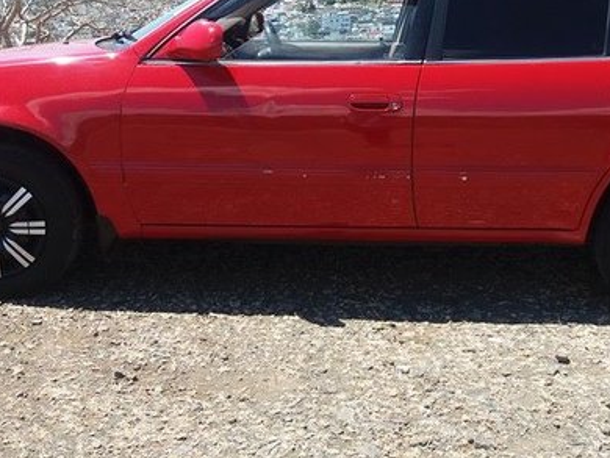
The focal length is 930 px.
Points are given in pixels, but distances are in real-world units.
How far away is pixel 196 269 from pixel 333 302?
2.63ft

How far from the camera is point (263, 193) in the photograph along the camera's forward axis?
4.10 meters

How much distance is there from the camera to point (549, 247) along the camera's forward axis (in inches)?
199

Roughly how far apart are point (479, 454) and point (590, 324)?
1.27 meters

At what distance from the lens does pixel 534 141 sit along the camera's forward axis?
12.7ft

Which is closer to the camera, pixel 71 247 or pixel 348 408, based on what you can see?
pixel 348 408

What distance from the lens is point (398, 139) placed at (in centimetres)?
395

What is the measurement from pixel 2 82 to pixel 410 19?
180 centimetres

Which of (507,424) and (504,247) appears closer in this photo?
(507,424)

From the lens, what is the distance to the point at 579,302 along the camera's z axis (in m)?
4.27

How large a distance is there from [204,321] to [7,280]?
93 cm

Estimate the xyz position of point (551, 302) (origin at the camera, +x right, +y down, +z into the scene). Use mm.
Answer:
(1146, 343, 4269)

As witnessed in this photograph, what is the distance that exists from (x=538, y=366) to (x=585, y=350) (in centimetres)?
27

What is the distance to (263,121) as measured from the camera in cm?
400

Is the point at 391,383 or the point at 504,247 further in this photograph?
the point at 504,247

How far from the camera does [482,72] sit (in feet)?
12.8

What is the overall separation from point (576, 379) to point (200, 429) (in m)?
1.42

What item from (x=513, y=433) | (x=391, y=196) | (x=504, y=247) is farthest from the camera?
(x=504, y=247)

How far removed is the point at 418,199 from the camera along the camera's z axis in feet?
13.2

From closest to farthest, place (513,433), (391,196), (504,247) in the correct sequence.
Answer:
(513,433), (391,196), (504,247)

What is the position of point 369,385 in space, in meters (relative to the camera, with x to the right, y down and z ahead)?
(0.25, 0.58, 3.50)

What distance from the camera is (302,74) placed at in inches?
157

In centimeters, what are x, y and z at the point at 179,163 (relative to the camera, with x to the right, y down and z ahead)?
(-54, -29, 411)
